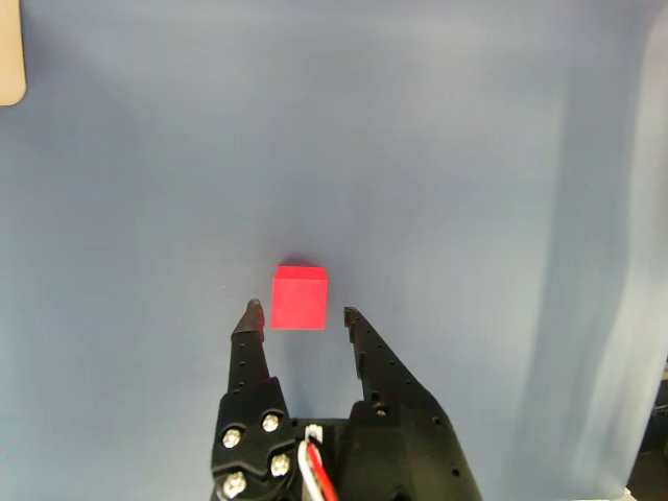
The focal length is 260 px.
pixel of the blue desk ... column 469, row 157
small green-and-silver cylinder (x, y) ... No small green-and-silver cylinder in view.
